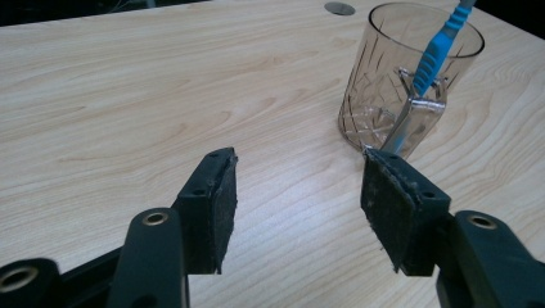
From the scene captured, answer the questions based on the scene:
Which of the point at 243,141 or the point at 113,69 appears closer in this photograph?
the point at 243,141

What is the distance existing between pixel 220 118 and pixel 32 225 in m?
0.15

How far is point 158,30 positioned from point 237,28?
0.10 metres

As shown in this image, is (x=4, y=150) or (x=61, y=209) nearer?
(x=61, y=209)

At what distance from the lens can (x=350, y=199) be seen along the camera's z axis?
0.21m

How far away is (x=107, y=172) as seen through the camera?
8.31 inches

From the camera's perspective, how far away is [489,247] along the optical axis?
0.06 m

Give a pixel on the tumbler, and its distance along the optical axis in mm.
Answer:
[386, 109], 205 mm

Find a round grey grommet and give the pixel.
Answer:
[339, 8]

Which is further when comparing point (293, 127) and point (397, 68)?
point (293, 127)

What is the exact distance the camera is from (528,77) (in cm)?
35.6

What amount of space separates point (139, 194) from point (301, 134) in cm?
14.2

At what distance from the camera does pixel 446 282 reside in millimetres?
65

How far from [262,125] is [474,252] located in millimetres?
214

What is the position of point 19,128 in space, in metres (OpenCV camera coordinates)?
(-0.209, -0.021, 0.229)

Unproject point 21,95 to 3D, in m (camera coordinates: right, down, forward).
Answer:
(-0.230, -0.054, 0.253)

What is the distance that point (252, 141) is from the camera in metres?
0.24

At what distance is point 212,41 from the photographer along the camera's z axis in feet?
1.12

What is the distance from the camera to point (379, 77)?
19.5 cm
